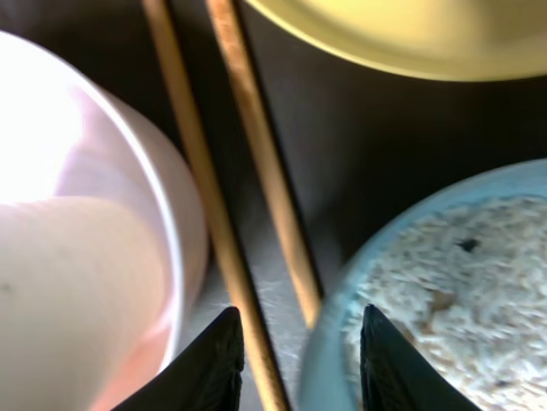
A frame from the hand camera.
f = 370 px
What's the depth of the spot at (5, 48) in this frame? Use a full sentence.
The estimated depth of the spot at (5, 48) from the camera is 91 millimeters.
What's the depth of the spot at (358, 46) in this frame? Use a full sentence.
The estimated depth of the spot at (358, 46) from the camera is 109 millimeters.
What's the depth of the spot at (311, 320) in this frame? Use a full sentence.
The estimated depth of the spot at (311, 320) from the camera is 132 millimeters.
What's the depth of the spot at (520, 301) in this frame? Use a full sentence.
The estimated depth of the spot at (520, 301) from the camera is 108 millimeters.
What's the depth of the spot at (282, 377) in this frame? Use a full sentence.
The estimated depth of the spot at (282, 377) from the camera is 139 millimeters.
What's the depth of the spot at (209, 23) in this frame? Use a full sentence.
The estimated depth of the spot at (209, 23) from the camera is 125 millimeters.
